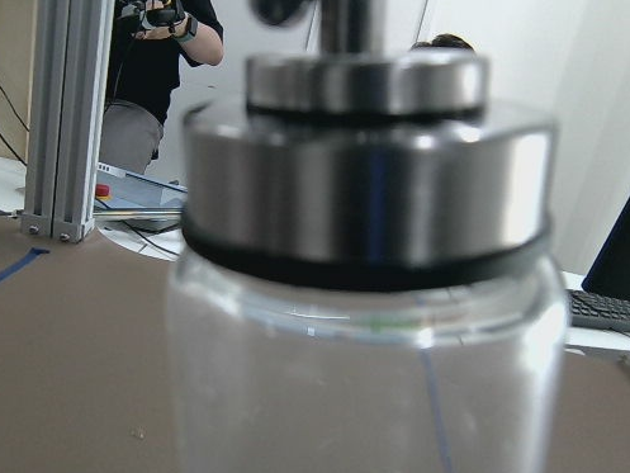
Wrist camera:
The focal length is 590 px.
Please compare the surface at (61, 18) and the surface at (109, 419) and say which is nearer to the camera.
The surface at (109, 419)
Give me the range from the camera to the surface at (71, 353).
Approximately 42.4 cm
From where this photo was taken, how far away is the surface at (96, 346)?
Approximately 44.0 cm
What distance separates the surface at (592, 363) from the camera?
Approximately 63.1 cm
